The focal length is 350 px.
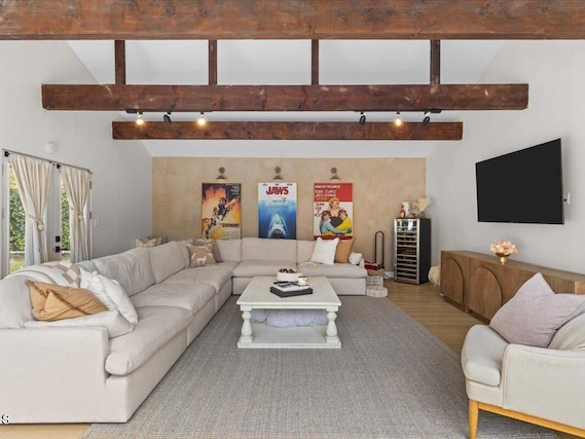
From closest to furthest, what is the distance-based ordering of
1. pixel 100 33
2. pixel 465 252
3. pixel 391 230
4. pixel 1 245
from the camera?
pixel 100 33, pixel 1 245, pixel 465 252, pixel 391 230

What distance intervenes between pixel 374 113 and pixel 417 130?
2.46 feet

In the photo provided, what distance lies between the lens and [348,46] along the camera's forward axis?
420 centimetres

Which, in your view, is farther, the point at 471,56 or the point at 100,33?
the point at 471,56

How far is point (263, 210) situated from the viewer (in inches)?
274

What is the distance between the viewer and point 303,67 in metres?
4.56

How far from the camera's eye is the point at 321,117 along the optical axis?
18.9ft

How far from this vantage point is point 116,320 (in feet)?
7.50

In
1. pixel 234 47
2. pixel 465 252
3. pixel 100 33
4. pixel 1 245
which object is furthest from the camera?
pixel 465 252

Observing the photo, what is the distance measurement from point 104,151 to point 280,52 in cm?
315

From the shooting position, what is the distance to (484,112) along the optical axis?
16.1 feet

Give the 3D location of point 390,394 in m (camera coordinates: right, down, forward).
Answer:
(0.70, 1.25, 2.46)

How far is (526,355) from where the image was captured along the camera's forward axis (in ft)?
5.98

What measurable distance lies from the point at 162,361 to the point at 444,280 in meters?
4.06

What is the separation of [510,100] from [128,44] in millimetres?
4569

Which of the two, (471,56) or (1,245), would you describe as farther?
(471,56)

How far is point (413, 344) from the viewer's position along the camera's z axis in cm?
337

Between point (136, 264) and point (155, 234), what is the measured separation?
132 inches

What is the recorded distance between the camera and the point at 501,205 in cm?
427

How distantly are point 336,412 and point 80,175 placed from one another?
4.49 metres

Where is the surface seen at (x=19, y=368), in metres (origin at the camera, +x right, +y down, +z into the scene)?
(-1.63, 0.89, 2.07)

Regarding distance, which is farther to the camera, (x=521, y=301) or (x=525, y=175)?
(x=525, y=175)

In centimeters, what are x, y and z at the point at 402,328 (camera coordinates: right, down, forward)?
(123, 122, 386)
